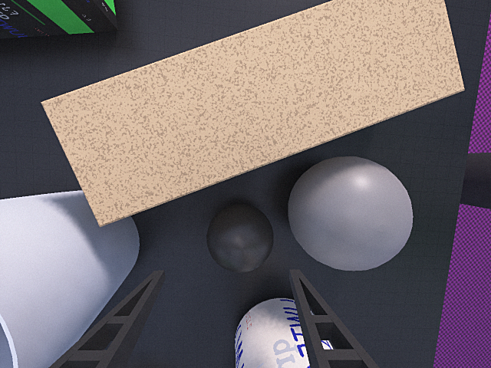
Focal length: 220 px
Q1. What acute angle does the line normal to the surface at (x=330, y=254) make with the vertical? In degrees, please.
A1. 50

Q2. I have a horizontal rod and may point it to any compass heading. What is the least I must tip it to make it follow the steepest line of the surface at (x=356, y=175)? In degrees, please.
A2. 50

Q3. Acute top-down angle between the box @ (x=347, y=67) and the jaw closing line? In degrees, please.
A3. 20

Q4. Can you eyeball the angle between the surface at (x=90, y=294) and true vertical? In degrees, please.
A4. 1

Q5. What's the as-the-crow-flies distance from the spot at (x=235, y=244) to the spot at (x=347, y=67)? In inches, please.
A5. 4

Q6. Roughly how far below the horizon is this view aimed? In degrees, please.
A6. 83

